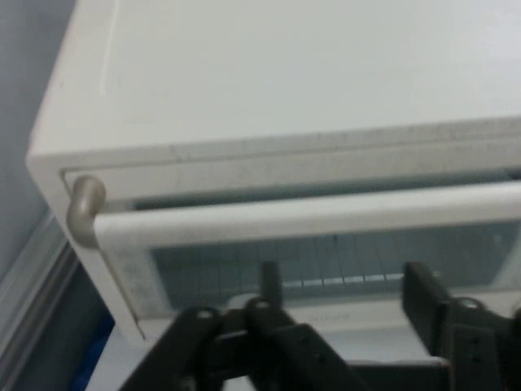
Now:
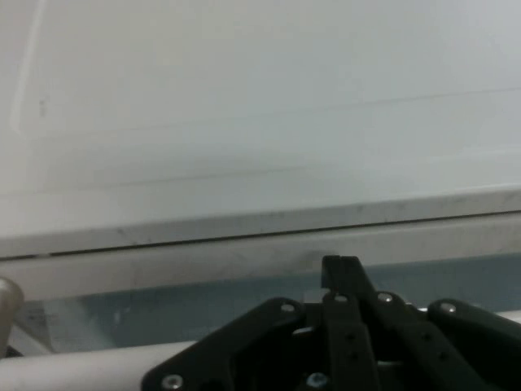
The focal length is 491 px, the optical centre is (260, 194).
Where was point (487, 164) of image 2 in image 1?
[398, 109]
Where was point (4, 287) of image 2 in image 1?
[94, 183]
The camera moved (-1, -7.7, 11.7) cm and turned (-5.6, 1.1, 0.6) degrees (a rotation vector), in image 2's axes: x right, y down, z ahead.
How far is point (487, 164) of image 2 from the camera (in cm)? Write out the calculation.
Match in image 1: (398, 109)
Lens distortion: small
Corrected for the turn = (398, 109) rotated by (5.6, -1.1, -0.6) degrees = (390, 58)
Parallax in y = 58 - 164 = -106 px
Pixels from centre = 58 - 194 = -136 px
Depth = (focal length · move down - pixels from centre · move ahead) / parallax = (491 · (-7.7) - (-136) · 11.7) / (-106) = (-3780.7 - (-1591.2)) / (-106) = -2189.5 / (-106) = 20.7 cm
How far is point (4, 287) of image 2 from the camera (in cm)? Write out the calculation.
Match in image 1: (94, 183)
Lens distortion: small
Corrected for the turn = (94, 183) rotated by (5.6, -1.1, -0.6) degrees = (82, 136)
Parallax in y = 136 - 287 = -151 px
Pixels from centre = 136 - 194 = -58 px
Depth = (focal length · move down - pixels from centre · move ahead) / parallax = (491 · (-7.7) - (-58) · 11.7) / (-151) = (-3780.7 - (-678.6)) / (-151) = -3102.1 / (-151) = 20.5 cm
